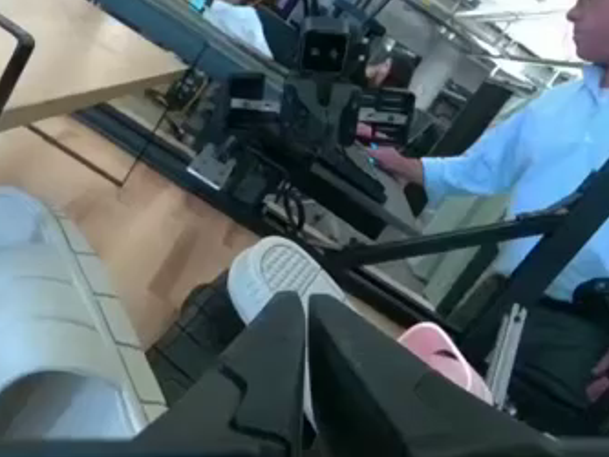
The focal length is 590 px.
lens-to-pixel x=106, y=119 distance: 71 cm
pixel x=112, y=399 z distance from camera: 21 cm
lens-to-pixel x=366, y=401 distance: 7 cm
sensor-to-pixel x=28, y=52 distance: 21 cm
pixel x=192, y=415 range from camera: 6 cm
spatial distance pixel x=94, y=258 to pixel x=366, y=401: 22 cm
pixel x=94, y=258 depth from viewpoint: 27 cm
